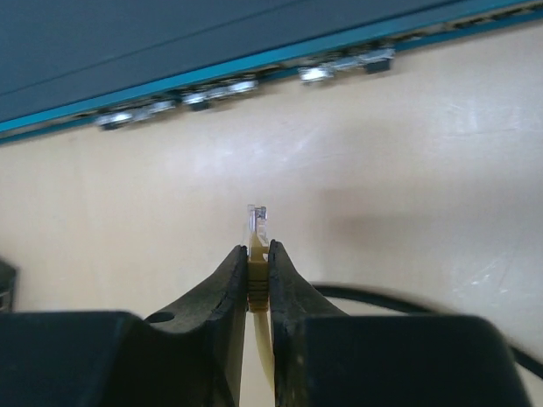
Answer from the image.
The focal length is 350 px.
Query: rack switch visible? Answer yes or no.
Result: yes
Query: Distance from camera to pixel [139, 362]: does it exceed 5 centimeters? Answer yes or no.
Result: no
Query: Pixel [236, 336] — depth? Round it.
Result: 10 centimeters
